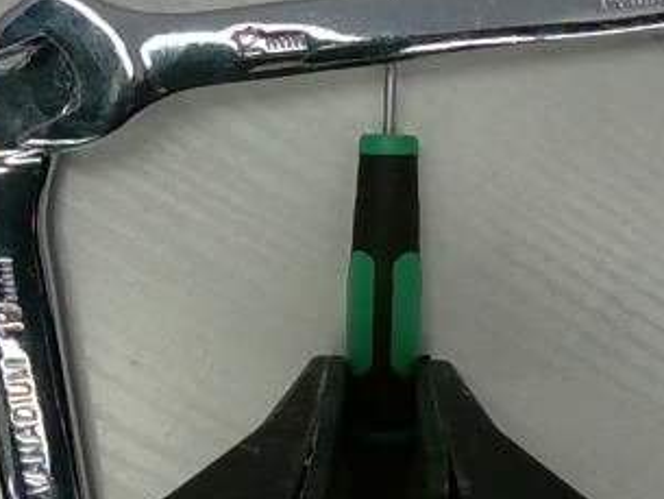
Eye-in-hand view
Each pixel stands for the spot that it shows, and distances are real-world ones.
The segment joining the spot at pixel (623, 417) and the spot at pixel (85, 157) has a length of 10.5 cm.
The photo places the spot at pixel (188, 166) at a depth of 14.8 cm.
A string stretched from the spot at pixel (264, 458) to the spot at pixel (142, 456) would measure 6.5 cm.
The spot at pixel (142, 456) lies at roughly 15.6 cm from the camera.
Seen from the camera, the spot at pixel (264, 458) lies at a depth of 9.8 cm.
Measured point to point, the spot at pixel (166, 184) and the spot at pixel (423, 225) are 4.4 cm apart.
By my estimate, the spot at pixel (166, 184) is 14.8 cm from the camera.
